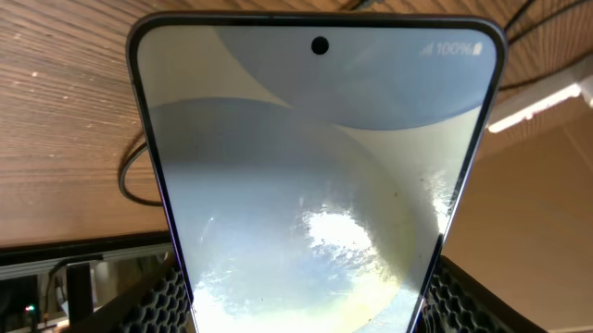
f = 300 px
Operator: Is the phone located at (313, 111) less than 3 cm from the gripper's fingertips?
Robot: no
